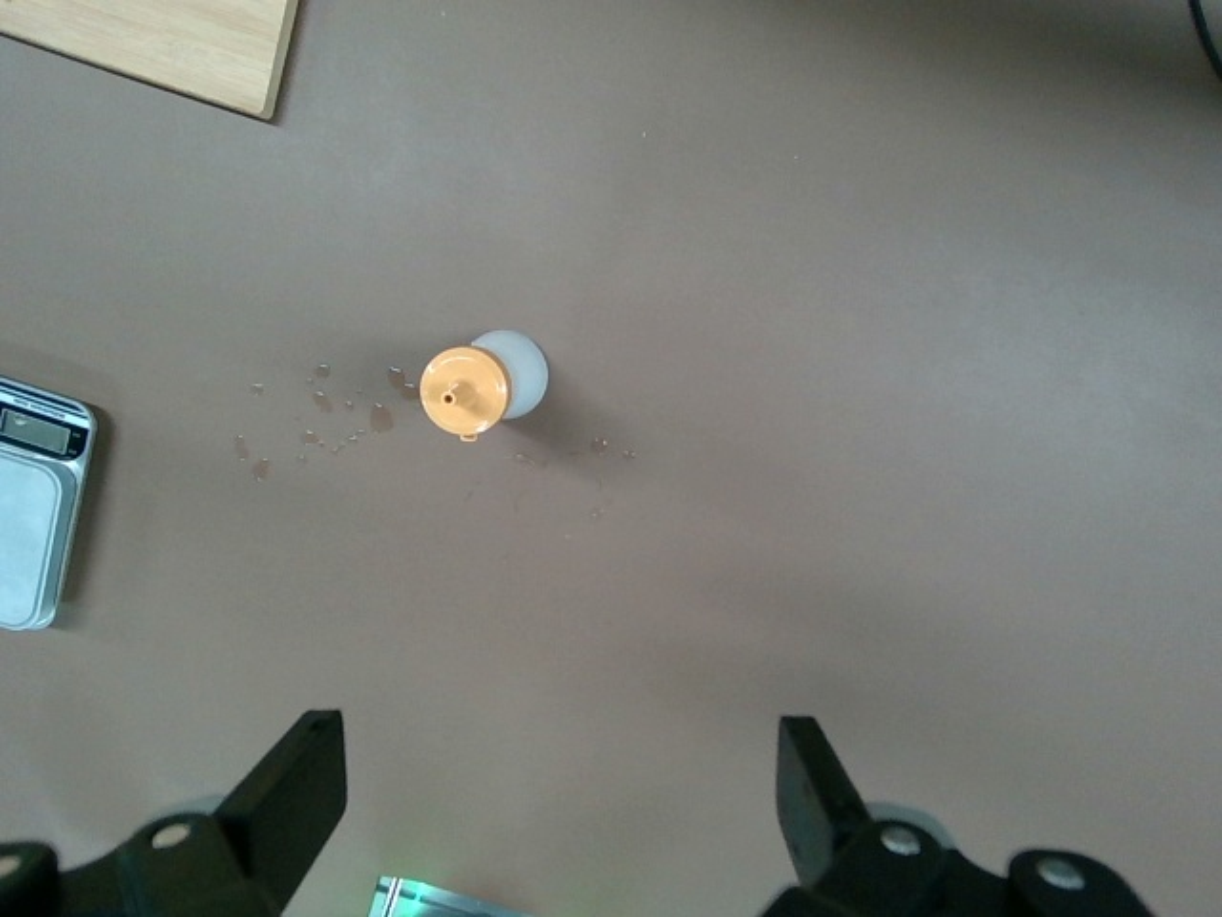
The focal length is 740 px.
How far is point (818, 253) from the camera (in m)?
0.582
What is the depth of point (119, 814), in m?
0.678
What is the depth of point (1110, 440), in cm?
60.7
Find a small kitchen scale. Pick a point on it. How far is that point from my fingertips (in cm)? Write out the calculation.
Where the fingertips would meet: pixel (567, 731), depth: about 16.4 cm
Small kitchen scale: pixel (48, 428), depth: about 59.2 cm
Ahead = object depth - fingertip depth = 59.2 - 16.4 = 42.8 cm
Right of the fingertips: about -44.8 cm
Down from the fingertips: about -8.7 cm
Total distance = sqrt(ahead^2 + right^2 + down^2) = sqrt(42.8^2 + (-44.8)^2 + (-8.7)^2) = 62.6 cm
